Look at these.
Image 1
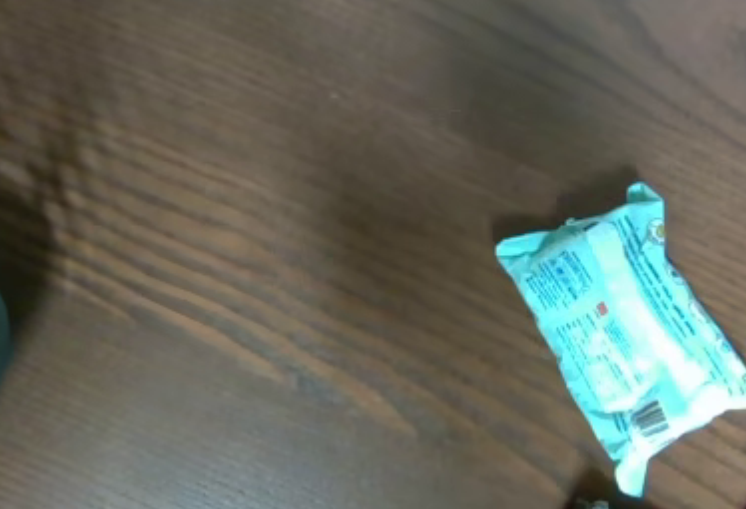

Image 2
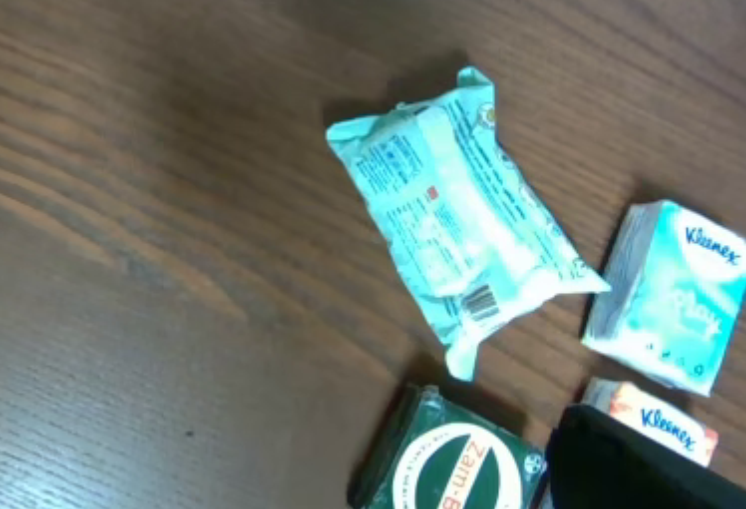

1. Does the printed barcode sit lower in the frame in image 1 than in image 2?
yes
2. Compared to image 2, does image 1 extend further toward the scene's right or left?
left
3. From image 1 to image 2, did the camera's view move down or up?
down
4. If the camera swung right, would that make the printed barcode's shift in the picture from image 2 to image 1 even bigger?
no
